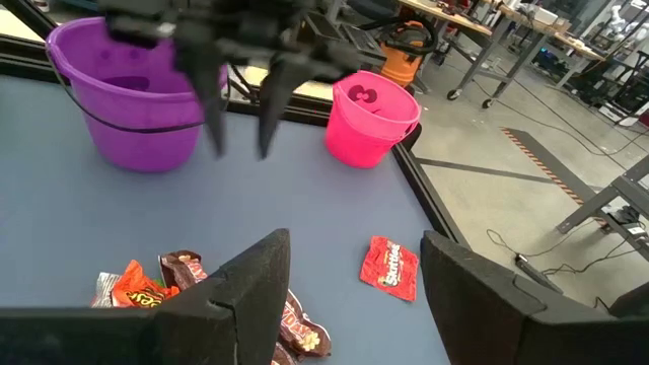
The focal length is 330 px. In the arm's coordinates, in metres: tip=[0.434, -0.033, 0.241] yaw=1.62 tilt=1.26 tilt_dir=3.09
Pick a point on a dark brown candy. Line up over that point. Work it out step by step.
Dark brown candy: pixel (181, 268)
Going straight down, the gripper lands: below the picture
Gap right in the picture: about -0.092 m
Gap up in the picture: about 0.118 m
Picture right, in the arm's axes = (cos(yaw), sin(yaw)) = (cos(1.62), sin(1.62)) = (-0.049, 0.999)
Picture up, in the arm's axes = (-sin(yaw), cos(yaw)) = (-0.999, -0.049)
Move = gap right * picture right + gap up * picture up = -0.092 * (-0.049, 0.999) + 0.118 * (-0.999, -0.049) = (-0.113, -0.098) m
Goal = tip + move = (0.434, -0.033) + (-0.113, -0.098) = (0.321, -0.131) m
Distance to move = sqrt((-0.113)^2 + (-0.098)^2) = 0.150 m
Lined up to begin with (within 0.02 m)? 0.150 >= 0.02, so no
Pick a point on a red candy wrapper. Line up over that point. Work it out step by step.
Red candy wrapper: pixel (388, 272)
Going straight down, the gripper lands: below the picture
Gap right in the picture: about 0.143 m
Gap up in the picture: about 0.181 m
Picture right, in the arm's axes = (cos(yaw), sin(yaw)) = (cos(1.62), sin(1.62)) = (-0.049, 0.999)
Picture up, in the arm's axes = (-sin(yaw), cos(yaw)) = (-0.999, -0.049)
Move = gap right * picture right + gap up * picture up = 0.143 * (-0.049, 0.999) + 0.181 * (-0.999, -0.049) = (-0.188, 0.134) m
Goal = tip + move = (0.434, -0.033) + (-0.188, 0.134) = (0.246, 0.101) m
Distance to move = sqrt((-0.188)^2 + 0.134^2) = 0.231 m
Lined up to begin with (within 0.02 m)? 0.231 >= 0.02, so no
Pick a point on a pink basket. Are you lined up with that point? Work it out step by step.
Pink basket: pixel (359, 136)
Going straight down, the gripper lands: below the picture
Gap right in the picture: about 0.090 m
Gap up in the picture: about 0.372 m
Picture right, in the arm's axes = (cos(yaw), sin(yaw)) = (cos(1.62), sin(1.62)) = (-0.049, 0.999)
Picture up, in the arm's axes = (-sin(yaw), cos(yaw)) = (-0.999, -0.049)
Move = gap right * picture right + gap up * picture up = 0.090 * (-0.049, 0.999) + 0.372 * (-0.999, -0.049) = (-0.376, 0.072) m
Goal = tip + move = (0.434, -0.033) + (-0.376, 0.072) = (0.058, 0.039) m
Distance to move = sqrt((-0.376)^2 + 0.072^2) = 0.383 m
Lined up (within 0.02 m)? 0.383 >= 0.02, so no
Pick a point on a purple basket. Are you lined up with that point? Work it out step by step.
Purple basket: pixel (136, 101)
Going straight down, the gripper lands: below the picture
Gap right in the picture: about -0.168 m
Gap up in the picture: about 0.213 m
Picture right, in the arm's axes = (cos(yaw), sin(yaw)) = (cos(1.62), sin(1.62)) = (-0.049, 0.999)
Picture up, in the arm's axes = (-sin(yaw), cos(yaw)) = (-0.999, -0.049)
Move = gap right * picture right + gap up * picture up = -0.168 * (-0.049, 0.999) + 0.213 * (-0.999, -0.049) = (-0.205, -0.178) m
Goal = tip + move = (0.434, -0.033) + (-0.205, -0.178) = (0.229, -0.211) m
Distance to move = sqrt((-0.205)^2 + (-0.178)^2) = 0.271 m
Lined up (within 0.02 m)? 0.271 >= 0.02, so no
